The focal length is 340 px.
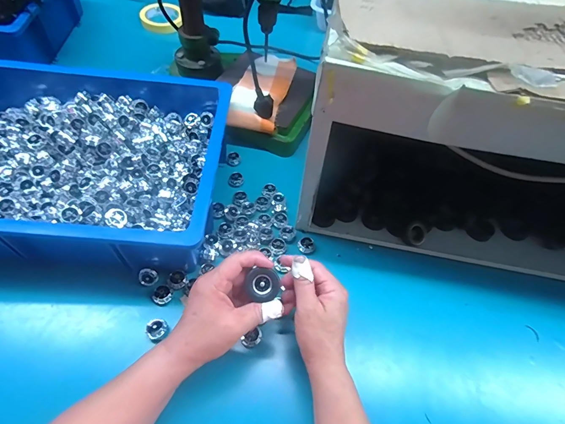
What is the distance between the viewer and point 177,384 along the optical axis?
329 millimetres

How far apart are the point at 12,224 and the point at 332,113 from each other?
1.207 ft

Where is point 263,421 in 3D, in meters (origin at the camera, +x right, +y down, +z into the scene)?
(-0.022, 0.237, 0.381)

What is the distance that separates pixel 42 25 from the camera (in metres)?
0.646

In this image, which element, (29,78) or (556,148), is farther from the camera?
(29,78)

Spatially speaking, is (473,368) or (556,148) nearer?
(556,148)

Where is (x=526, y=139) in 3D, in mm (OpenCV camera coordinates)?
(238, -70, 328)

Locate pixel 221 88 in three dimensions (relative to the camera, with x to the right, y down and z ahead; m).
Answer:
(-0.100, -0.201, 0.545)

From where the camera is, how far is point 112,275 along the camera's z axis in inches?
17.49

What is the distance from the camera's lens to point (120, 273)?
1.451ft

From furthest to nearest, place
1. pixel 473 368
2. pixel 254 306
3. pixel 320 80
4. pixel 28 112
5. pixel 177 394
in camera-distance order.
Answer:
pixel 28 112 → pixel 473 368 → pixel 177 394 → pixel 254 306 → pixel 320 80

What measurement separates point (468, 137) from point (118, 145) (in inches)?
17.85

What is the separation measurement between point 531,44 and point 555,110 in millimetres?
96

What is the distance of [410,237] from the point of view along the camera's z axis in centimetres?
50.6

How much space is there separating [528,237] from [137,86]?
26.86 inches

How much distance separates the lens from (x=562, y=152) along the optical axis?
335 mm

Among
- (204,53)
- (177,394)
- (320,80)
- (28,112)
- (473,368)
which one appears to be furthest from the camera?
(204,53)

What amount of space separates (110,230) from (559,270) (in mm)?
655

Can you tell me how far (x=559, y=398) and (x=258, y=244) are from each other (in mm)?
428

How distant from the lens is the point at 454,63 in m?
0.321

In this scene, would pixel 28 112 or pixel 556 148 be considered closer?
pixel 556 148

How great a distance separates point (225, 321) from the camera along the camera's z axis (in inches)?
13.14

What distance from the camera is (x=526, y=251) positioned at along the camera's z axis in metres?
0.541
